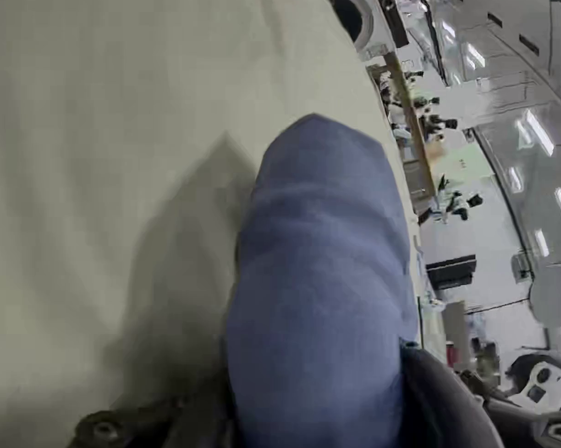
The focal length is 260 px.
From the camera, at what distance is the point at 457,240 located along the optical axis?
4.339 m

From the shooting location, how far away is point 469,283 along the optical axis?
433.5 centimetres

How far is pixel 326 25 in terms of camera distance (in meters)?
0.510

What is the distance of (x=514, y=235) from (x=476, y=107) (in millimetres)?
3554

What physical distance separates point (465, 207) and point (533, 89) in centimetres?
484.0

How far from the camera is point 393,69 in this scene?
4.135ft

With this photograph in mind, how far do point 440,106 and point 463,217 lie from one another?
3.699 meters

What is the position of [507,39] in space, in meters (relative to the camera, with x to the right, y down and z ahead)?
(7.022, -6.155, 4.718)

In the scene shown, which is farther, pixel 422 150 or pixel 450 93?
pixel 450 93

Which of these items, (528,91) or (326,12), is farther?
(528,91)

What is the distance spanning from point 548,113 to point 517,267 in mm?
4874

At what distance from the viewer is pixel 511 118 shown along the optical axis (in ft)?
15.900

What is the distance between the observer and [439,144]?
233.0 cm

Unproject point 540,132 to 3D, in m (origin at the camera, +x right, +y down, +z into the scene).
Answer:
(5.010, -1.853, 3.118)

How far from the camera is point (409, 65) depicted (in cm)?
576.6

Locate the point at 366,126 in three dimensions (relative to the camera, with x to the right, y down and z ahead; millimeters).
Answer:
(191, -226, 547)

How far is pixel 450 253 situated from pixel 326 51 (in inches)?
207.20

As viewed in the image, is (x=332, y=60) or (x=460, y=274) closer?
(x=332, y=60)

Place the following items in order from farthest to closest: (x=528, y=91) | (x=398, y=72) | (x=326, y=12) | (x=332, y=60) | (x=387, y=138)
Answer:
(x=528, y=91) > (x=398, y=72) > (x=387, y=138) > (x=326, y=12) > (x=332, y=60)

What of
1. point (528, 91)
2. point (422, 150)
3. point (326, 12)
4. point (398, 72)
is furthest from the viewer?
point (528, 91)

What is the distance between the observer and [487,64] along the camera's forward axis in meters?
4.764

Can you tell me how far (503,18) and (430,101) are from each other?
5.308 m

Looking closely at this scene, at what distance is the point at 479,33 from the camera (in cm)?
488.9
